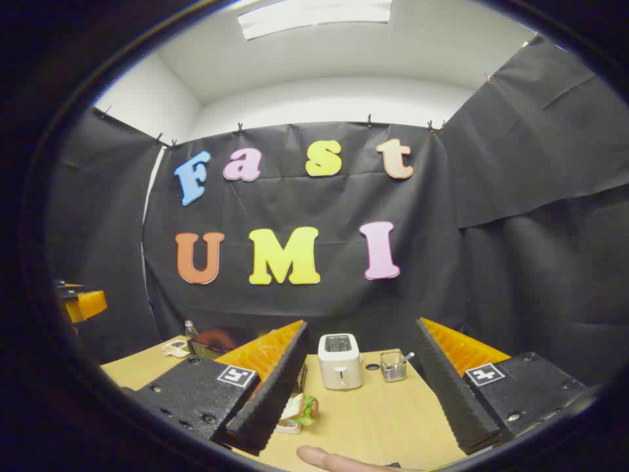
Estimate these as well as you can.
(1) What depth would a depth sensor at the camera report for the surface at column 422, row 202 (mm)? Just the number.
Solution: 1020
(2) Using depth, how far is the point at column 210, row 341 from the surface at column 389, row 294 (mm)? Just the number.
Solution: 848
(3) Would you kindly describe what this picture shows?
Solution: A fisheye view shows two black and orange gripper fingers over a light wooden table with a white toaster and some food, in front of a black backdrop with colourful letters.
(4) camera to the point at column 210, row 341 distance pls
Use mm. Just the number.
Solution: 591
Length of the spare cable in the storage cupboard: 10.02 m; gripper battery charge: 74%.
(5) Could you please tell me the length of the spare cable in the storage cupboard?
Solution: The spare cable in the storage cupboard is 10.02 m long.
(6) Work out how far the surface at column 389, row 294 is from the camera's viewpoint. Use mm. Just the number.
Solution: 962
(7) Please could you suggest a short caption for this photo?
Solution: Gripper's view of a tabletop kitchen scene
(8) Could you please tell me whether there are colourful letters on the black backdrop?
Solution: Yes, colourful letters are attached to the black backdrop.
